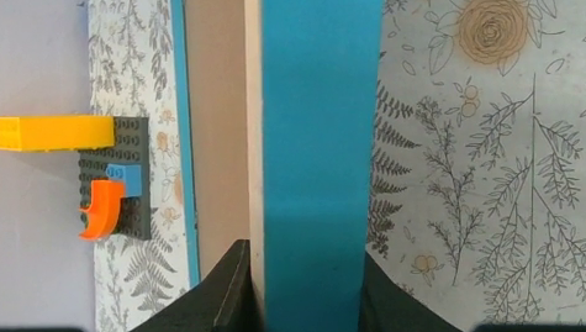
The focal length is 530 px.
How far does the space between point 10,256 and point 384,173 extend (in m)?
0.43

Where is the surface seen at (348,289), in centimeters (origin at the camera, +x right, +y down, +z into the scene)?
(1.0, 2.3, 9.7)

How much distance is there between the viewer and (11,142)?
1.673 feet

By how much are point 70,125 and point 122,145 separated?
54mm

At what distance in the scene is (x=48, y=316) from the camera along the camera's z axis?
2.013ft

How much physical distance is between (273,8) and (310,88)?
14 mm

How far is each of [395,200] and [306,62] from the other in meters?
0.29

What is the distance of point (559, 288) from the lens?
0.960 feet

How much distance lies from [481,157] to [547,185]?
0.04m

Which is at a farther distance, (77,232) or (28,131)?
(77,232)

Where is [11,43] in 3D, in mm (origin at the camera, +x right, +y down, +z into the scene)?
(-291, -126, 560)

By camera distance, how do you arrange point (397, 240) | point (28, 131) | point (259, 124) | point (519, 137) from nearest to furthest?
point (259, 124)
point (519, 137)
point (397, 240)
point (28, 131)

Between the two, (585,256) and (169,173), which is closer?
(585,256)

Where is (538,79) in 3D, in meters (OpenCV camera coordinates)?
(0.138, -0.048, 0.293)

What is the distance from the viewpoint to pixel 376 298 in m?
0.10

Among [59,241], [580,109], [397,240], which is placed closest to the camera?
[580,109]

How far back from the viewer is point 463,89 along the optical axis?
32.3 cm

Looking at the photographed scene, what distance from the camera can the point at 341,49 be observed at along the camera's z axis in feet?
0.28

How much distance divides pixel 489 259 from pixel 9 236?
1.622 feet

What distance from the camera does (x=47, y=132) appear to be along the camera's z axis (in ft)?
1.70

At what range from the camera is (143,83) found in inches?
21.50

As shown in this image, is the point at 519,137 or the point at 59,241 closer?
the point at 519,137

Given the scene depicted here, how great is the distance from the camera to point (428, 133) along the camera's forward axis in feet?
1.11
